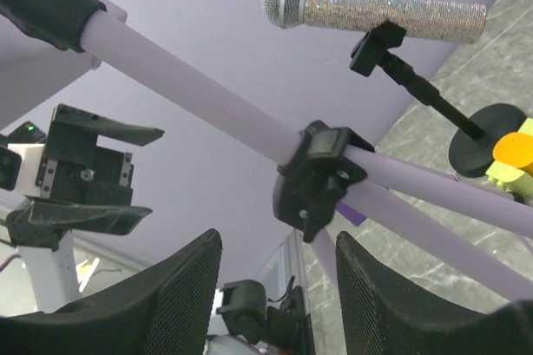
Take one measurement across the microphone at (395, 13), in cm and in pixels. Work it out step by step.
Real size ≈ 22.9 cm
Endpoints: (262, 3), (485, 21)
Size in the image = √((485 − 262)² + (21 − 3)²) = 224 px
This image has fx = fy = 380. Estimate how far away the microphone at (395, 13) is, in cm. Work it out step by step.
Depth = focal length × real size ÷ size in the image = 380 × 22.9 ÷ 224 = 38.8 cm
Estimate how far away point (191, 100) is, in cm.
17.1
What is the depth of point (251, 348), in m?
0.775
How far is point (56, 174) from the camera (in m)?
0.421
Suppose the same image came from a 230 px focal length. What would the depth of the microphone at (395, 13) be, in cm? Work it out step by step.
Depth = focal length × real size ÷ size in the image = 230 × 22.9 ÷ 224 = 23.5 cm
